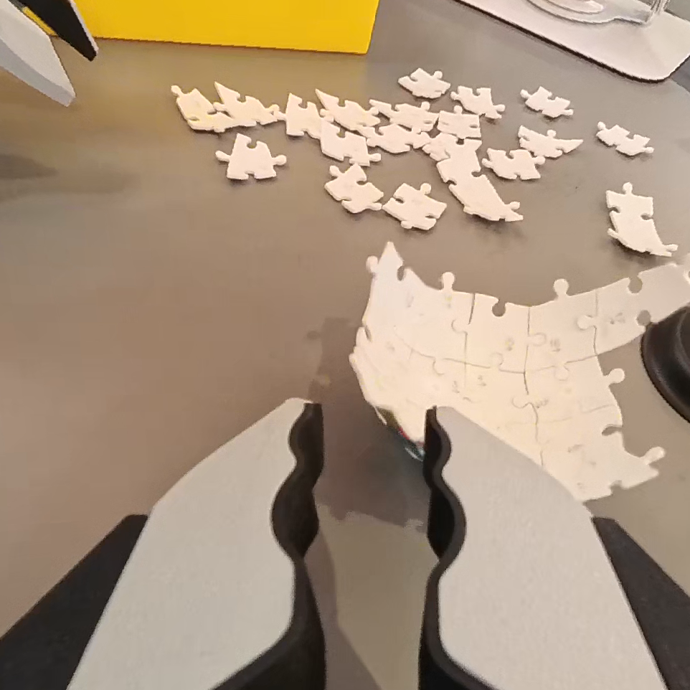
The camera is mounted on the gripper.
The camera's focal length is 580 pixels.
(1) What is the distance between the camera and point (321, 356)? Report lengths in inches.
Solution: 9.5 in.
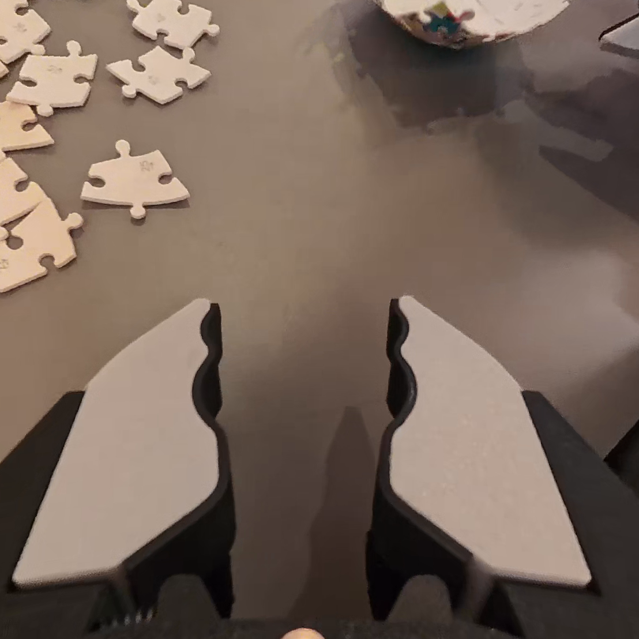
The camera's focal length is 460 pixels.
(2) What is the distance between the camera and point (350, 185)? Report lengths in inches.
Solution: 8.5 in.
